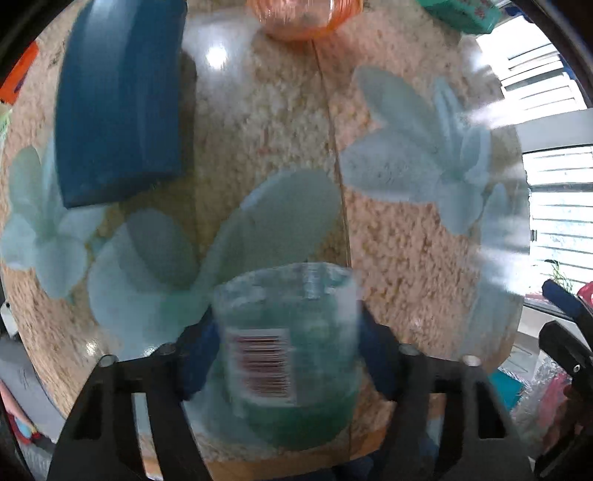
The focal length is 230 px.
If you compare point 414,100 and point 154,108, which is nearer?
point 154,108

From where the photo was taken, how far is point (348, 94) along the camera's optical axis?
0.123m

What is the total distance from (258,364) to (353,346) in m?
0.040

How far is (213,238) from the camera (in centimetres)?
11.8

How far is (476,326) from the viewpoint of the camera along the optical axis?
0.574ft

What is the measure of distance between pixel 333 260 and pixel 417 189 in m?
0.081

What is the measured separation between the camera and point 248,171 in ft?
0.386

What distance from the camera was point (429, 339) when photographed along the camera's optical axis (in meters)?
0.158

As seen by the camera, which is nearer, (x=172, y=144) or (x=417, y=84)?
(x=172, y=144)

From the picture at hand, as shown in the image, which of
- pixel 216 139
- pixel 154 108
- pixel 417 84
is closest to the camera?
pixel 154 108

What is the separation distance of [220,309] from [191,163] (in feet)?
0.261

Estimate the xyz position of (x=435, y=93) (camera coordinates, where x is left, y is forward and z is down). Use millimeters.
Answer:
(-128, 137, -136)

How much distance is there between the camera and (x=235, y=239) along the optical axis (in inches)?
4.73

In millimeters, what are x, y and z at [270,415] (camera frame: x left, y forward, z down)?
(9, 75, 71)

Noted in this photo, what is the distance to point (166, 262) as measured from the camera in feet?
0.373

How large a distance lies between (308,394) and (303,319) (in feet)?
0.105

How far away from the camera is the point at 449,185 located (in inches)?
5.77

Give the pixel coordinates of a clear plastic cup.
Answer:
(287, 355)
